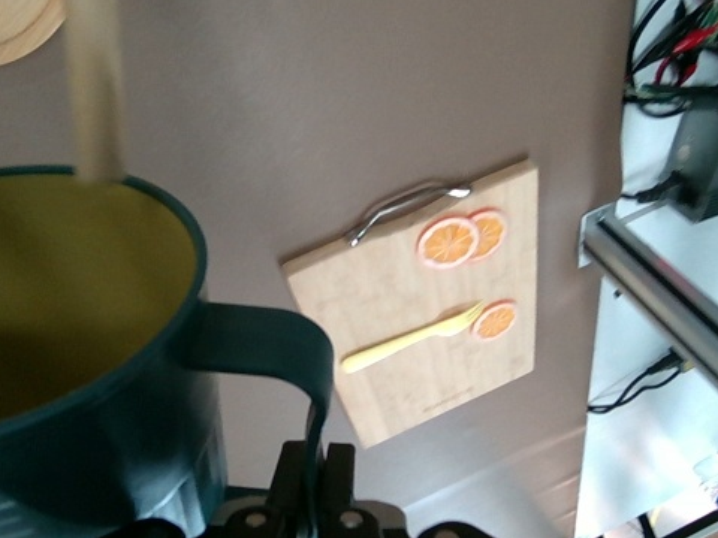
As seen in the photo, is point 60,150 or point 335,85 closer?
point 60,150

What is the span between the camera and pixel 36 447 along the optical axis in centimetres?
9.5

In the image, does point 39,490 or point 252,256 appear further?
point 252,256

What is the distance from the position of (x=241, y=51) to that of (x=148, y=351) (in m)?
0.305

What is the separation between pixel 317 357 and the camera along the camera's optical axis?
4.89 inches

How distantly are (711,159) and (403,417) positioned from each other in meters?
0.428

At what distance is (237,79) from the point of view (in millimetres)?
378

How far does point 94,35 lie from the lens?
0.331ft

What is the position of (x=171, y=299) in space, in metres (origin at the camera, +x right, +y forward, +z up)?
(-0.048, 0.146, -0.008)

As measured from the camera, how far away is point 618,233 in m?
0.585

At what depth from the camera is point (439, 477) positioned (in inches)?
35.03

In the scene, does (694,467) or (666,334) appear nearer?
(666,334)

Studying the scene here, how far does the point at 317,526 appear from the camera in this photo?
134 mm

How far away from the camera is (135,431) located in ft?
0.354

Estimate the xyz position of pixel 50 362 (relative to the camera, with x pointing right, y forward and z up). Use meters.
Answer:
(-0.092, 0.171, -0.028)

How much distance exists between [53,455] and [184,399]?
2.7cm

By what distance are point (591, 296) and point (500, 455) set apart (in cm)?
34.1

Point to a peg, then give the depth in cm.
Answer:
(91, 48), 10.2 cm
